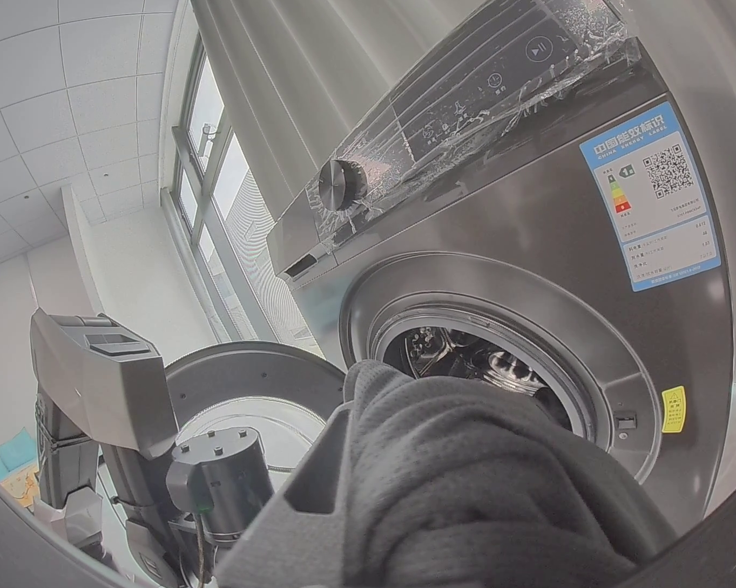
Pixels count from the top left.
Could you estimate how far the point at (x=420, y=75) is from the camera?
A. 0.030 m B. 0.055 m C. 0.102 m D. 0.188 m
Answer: D
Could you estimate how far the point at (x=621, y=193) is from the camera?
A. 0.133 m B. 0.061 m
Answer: A
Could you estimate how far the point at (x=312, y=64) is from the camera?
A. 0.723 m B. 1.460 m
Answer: A
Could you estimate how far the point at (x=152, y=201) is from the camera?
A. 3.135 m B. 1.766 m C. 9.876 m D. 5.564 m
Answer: A
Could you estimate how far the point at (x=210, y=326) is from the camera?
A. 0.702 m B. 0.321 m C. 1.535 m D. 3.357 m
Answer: D
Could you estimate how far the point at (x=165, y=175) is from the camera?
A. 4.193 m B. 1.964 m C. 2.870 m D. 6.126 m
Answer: C
